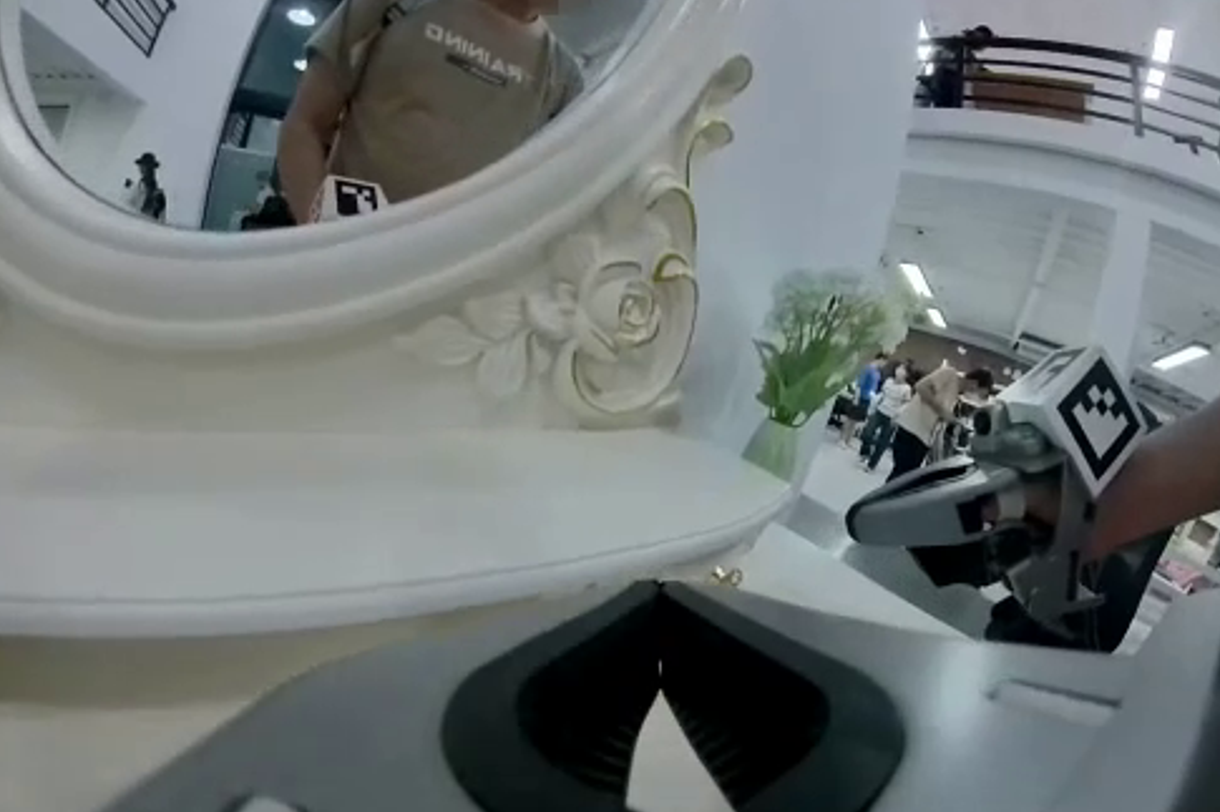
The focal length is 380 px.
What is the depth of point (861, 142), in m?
0.480
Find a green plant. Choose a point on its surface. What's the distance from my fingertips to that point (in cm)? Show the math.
Where the fingertips would meet: pixel (684, 572), depth ≈ 11.0 cm
Green plant: pixel (828, 323), depth ≈ 32.1 cm
Forward = object depth - fingertip depth = 32.1 - 11.0 = 21.1 cm
Right of the fingertips ≈ 14.5 cm
Down from the fingertips ≈ -12.1 cm
Distance = √(forward² + right² + down²) = √(21.1² + 14.5² + (-12.1)²) = 28.3 cm
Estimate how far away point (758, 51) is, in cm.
26.8
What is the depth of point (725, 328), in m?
0.375
